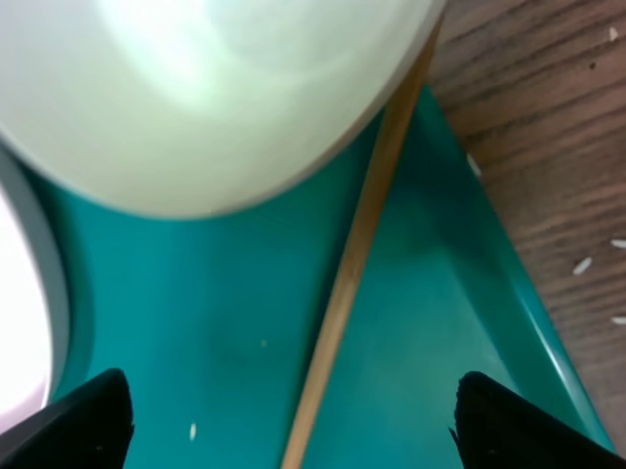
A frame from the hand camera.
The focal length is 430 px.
Which horizontal and vertical shift centers the end effector on the thin tan stick in inches? Roughly is fine. Number only. Count right and up as positive.
Answer: (1, 2)
Find the depth of the thin tan stick. In inches, please. Roughly is fine. Number only.
Answer: 5
